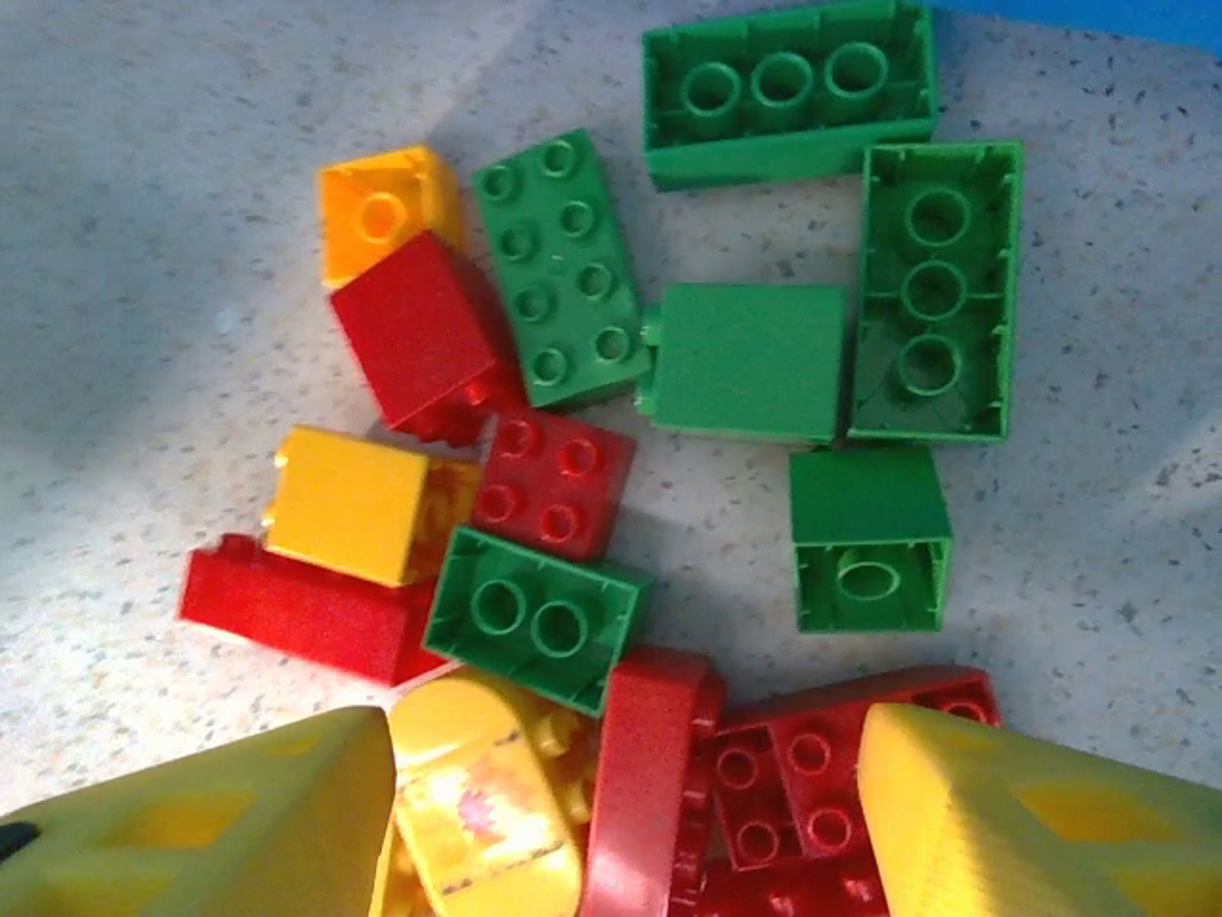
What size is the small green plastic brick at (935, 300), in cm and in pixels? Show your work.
Physical span ≈ 6.3 cm
Endpoints: (929, 439), (943, 143)
Span in pixels = √((943 - 929)² + (439 - 143)²) = 296 px
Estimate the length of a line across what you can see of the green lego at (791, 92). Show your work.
Physical span ≈ 6.3 cm
Endpoints: (644, 108), (934, 78)
Span in pixels = √((934 - 644)² + (108 - 78)²) = 292 px
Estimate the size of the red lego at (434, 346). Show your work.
Physical span ≈ 5.0 cm
Endpoints: (392, 253), (477, 439)
Span in pixels = √((477 - 392)² + (439 - 253)²) = 205 px
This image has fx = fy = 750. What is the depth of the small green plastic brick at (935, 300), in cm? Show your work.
Distance = focal length × physical span / span in pixels = 750 × 6.3 / 296 = 16.0 cm
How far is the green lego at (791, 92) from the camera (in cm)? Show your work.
Distance = focal length × physical span / span in pixels = 750 × 6.3 / 292 = 16.2 cm
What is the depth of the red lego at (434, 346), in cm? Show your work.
Distance = focal length × physical span / span in pixels = 750 × 5.0 / 205 = 18.3 cm
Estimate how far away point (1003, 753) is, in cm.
7.4
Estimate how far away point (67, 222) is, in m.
0.244
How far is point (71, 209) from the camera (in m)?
0.243
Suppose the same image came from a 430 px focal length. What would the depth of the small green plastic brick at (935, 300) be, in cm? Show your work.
Distance = focal length × physical span / span in pixels = 430 × 6.3 / 296 = 9.2 cm
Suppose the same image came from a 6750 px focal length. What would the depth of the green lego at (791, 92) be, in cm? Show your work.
Distance = focal length × physical span / span in pixels = 6750 × 6.3 / 292 = 145.6 cm
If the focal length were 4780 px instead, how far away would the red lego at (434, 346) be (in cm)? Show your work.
Distance = focal length × physical span / span in pixels = 4780 × 5.0 / 205 = 116.6 cm
